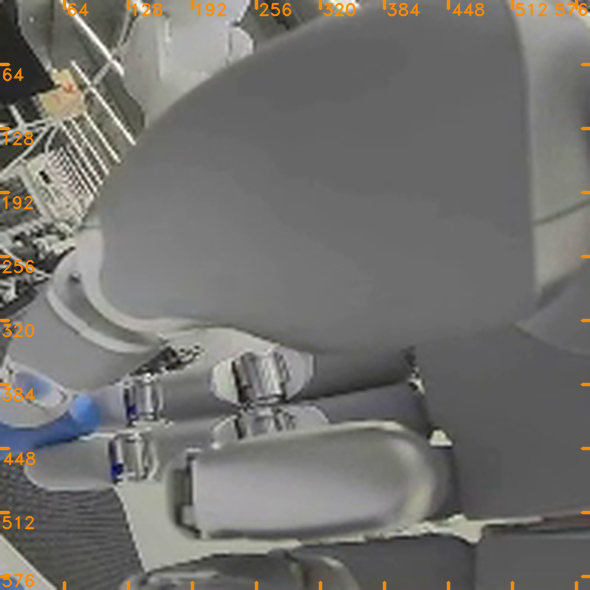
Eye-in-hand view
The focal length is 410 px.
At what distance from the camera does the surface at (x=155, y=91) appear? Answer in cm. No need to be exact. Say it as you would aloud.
Thirty-nine centimetres.
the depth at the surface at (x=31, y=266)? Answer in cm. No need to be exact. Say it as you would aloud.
Sixty-three centimetres.
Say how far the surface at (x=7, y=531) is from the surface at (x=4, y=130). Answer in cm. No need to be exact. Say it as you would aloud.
Three hundred forty-eight centimetres.
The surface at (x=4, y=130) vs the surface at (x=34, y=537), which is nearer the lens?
The surface at (x=34, y=537).
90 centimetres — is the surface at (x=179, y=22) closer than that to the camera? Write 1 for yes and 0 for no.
1
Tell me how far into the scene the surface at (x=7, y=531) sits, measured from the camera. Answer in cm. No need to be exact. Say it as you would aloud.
Twenty-three centimetres.
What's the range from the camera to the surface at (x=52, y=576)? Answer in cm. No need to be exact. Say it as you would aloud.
Twenty-four centimetres.
